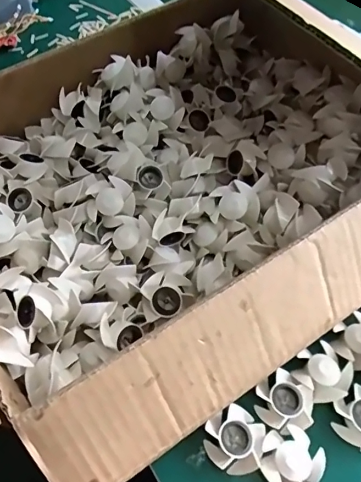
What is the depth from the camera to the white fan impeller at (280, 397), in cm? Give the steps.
Edge pixels: (282, 368), (282, 434)
Real size parallel to the image plane ≈ 5.1 cm
Size in the image = 434 - 368 = 66 px
Focal length ≈ 420 px
Depth = focal length · real size / size in the image = 420 · 5.1 / 66 = 32.5 cm
